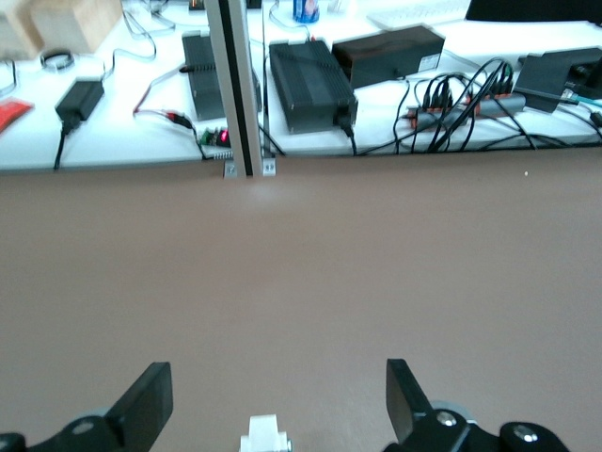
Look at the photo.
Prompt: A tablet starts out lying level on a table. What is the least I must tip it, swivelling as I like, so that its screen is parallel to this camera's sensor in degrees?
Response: 39

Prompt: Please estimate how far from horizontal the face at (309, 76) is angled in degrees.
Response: 1

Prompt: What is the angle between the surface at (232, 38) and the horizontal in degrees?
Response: 87

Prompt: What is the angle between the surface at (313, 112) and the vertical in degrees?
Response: 2

